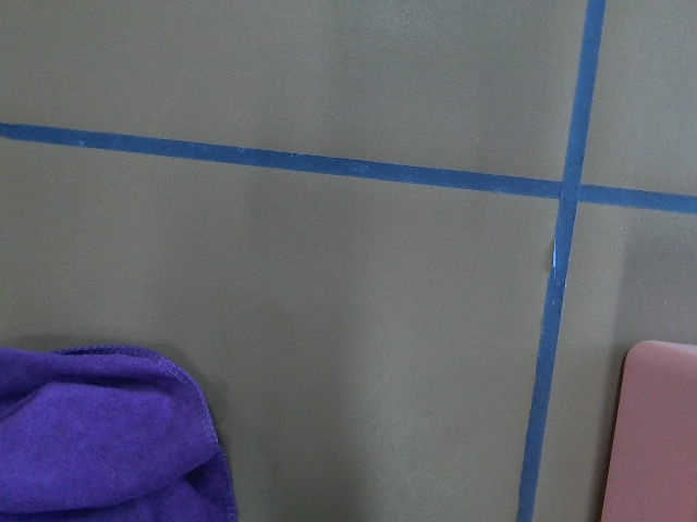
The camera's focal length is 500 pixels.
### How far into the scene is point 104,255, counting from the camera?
Maybe 30.5 cm.

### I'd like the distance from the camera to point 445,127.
It's about 29.0 cm away.

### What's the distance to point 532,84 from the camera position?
It's 28.6 cm away.

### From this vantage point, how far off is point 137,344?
30.7 cm or so.

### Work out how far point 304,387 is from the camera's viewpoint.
It's about 30.2 cm away.

